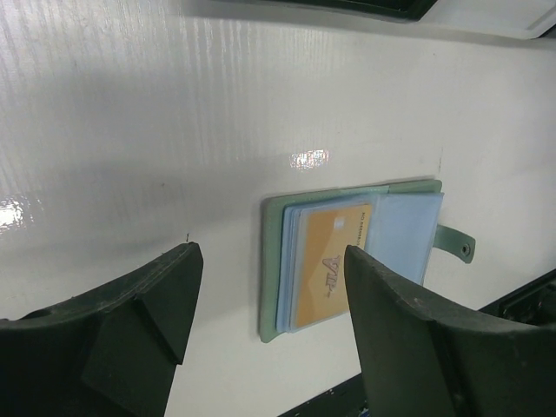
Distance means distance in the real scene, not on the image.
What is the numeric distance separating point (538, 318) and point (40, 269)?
559 millimetres

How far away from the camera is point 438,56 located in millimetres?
234

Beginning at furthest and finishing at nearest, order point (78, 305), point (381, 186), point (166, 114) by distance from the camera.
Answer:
point (381, 186)
point (166, 114)
point (78, 305)

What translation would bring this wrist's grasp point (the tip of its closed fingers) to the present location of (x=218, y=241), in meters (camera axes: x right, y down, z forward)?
(-0.032, 0.001, 0.047)

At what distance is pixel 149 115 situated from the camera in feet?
0.52

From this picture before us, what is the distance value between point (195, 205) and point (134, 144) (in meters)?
0.04

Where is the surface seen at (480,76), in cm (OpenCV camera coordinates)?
(15.6, -10.6, 26.3)

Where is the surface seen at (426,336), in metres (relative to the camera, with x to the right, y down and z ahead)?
(0.027, 0.023, 0.062)

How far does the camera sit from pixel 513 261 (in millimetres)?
402

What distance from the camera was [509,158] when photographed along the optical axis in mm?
322

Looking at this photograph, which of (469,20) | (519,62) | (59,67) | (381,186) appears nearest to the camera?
(59,67)

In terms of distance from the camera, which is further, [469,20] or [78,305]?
[469,20]

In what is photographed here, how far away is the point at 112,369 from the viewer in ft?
0.24

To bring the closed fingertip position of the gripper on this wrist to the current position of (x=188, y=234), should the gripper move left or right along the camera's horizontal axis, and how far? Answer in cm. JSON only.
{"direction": "left", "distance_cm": 4.7}

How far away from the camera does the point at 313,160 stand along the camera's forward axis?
21.0 centimetres

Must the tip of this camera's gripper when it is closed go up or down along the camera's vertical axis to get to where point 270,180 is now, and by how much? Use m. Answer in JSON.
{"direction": "up", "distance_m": 0.035}

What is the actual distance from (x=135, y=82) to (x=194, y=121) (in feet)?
0.10

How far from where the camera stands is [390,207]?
0.807 ft

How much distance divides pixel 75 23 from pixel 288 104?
0.342 ft

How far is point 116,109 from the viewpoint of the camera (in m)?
0.15

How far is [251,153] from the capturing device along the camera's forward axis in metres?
0.19

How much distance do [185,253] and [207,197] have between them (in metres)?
0.06

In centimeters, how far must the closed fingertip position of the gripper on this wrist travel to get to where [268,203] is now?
5.8

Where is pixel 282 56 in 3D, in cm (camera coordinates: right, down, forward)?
(0.1, -8.3, 18.0)

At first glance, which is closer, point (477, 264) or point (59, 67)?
point (59, 67)

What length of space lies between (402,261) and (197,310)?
0.533 feet

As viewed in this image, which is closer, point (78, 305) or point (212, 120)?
point (78, 305)
